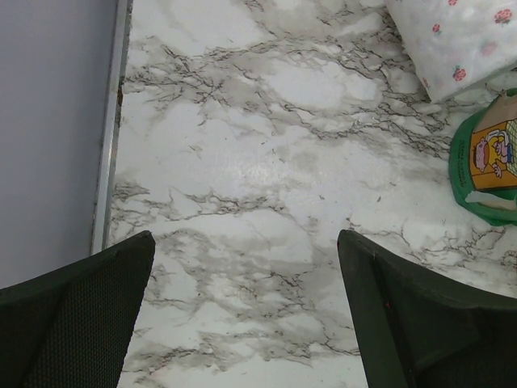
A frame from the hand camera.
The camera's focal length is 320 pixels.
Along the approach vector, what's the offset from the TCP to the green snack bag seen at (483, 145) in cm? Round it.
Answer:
about 11 centimetres
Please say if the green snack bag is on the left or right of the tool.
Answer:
right
